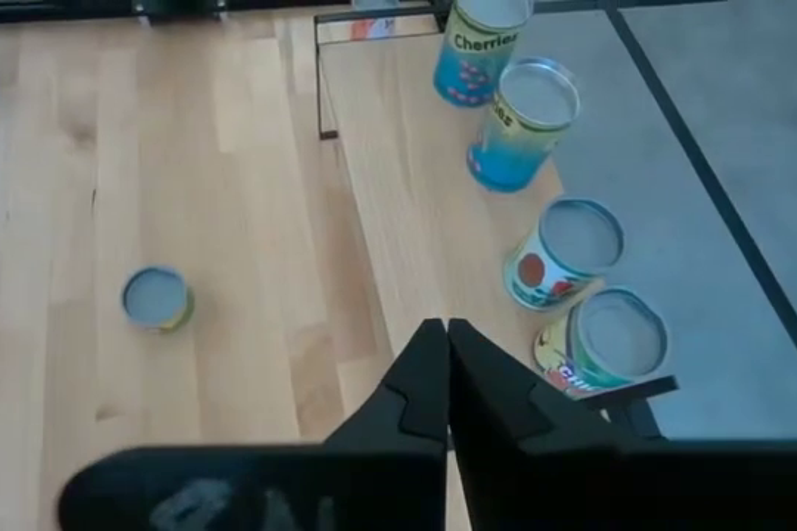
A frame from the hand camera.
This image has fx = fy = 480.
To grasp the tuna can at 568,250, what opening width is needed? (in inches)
2.1

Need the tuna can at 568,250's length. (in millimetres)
99

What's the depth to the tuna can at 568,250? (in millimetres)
336

